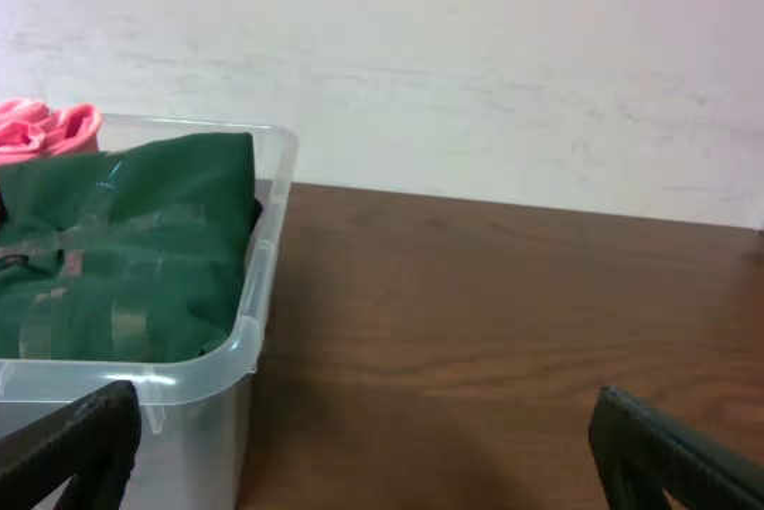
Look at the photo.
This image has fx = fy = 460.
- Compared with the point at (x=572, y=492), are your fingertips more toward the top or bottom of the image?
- top
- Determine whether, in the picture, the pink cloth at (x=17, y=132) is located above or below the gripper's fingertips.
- above
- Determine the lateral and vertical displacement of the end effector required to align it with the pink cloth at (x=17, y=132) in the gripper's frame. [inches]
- 8.1 inches left / 1.0 inches up
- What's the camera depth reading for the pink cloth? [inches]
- 10.6 inches
